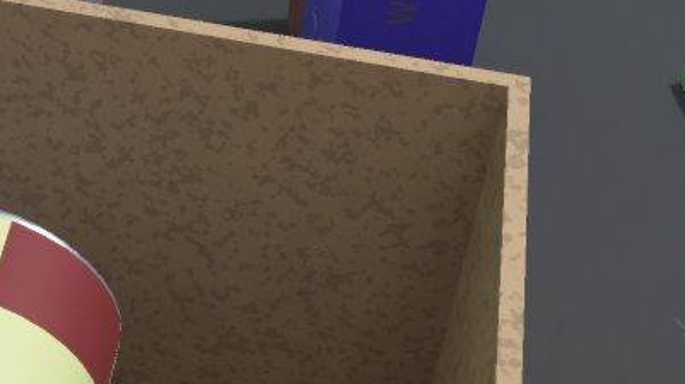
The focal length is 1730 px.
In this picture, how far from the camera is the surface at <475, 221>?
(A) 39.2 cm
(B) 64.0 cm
(A)
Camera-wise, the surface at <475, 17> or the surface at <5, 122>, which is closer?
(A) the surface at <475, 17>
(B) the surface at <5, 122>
(B)
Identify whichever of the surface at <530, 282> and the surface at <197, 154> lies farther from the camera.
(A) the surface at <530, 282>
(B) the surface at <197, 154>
(A)
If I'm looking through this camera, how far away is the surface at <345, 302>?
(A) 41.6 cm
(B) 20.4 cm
(A)
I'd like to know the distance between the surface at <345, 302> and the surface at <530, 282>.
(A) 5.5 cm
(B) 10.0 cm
(B)
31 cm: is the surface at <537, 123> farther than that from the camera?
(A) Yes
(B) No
(A)
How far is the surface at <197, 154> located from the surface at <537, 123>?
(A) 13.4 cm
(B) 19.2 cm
(B)
